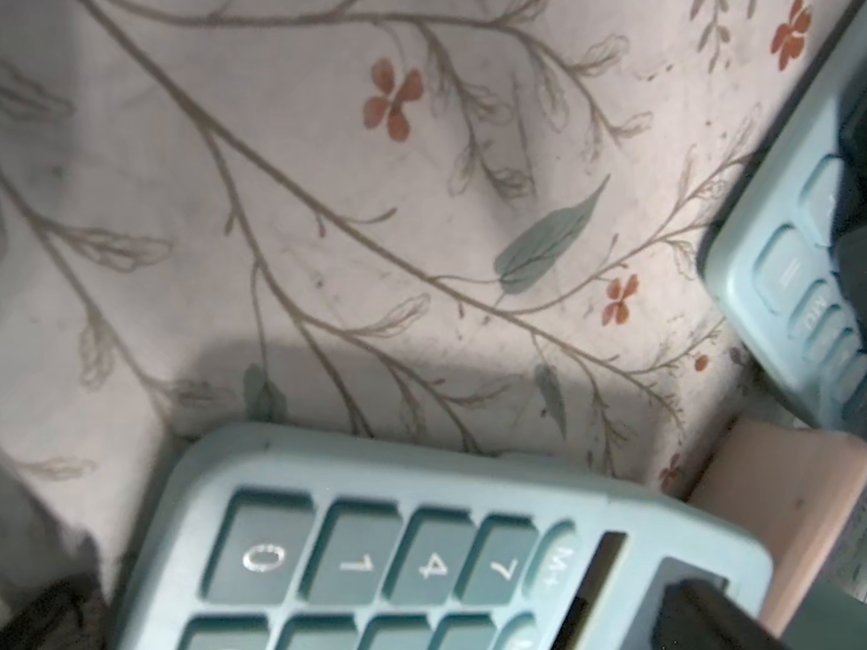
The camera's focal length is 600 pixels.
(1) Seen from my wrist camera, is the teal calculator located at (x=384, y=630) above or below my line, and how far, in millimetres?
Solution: You need 15 mm down.
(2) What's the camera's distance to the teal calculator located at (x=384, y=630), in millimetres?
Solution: Depth: 109 mm.
